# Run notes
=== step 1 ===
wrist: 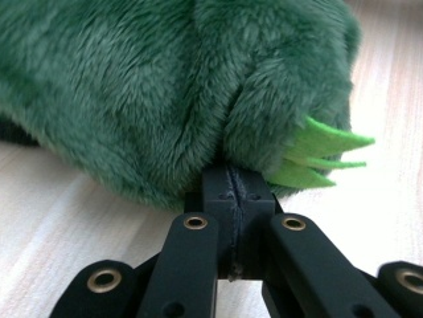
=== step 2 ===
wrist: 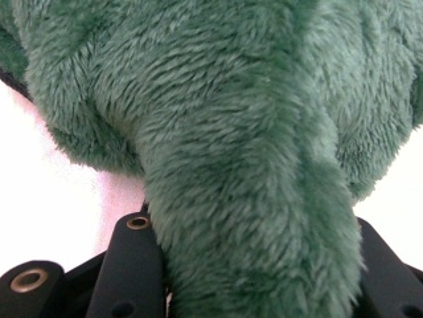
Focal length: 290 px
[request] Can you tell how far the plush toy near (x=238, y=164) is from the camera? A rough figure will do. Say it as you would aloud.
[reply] Six centimetres.
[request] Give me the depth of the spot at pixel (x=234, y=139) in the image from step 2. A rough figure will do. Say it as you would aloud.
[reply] Six centimetres.
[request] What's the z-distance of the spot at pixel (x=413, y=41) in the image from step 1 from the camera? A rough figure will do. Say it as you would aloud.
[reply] Twenty centimetres.
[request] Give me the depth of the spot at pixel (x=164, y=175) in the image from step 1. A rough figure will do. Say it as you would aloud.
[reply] Nine centimetres.
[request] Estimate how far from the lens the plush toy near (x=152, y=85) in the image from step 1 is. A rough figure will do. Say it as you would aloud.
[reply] Nine centimetres.
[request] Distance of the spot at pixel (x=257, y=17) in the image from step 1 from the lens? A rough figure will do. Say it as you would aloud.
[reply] Eight centimetres.
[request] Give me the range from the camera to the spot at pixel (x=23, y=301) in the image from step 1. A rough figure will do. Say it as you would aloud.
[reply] Ten centimetres.
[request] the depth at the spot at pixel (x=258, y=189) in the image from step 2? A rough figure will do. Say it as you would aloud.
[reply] Six centimetres.
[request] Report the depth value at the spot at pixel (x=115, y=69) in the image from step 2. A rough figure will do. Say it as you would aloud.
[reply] Seven centimetres.
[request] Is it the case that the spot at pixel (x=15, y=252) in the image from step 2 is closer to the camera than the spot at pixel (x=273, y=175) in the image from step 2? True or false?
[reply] False.
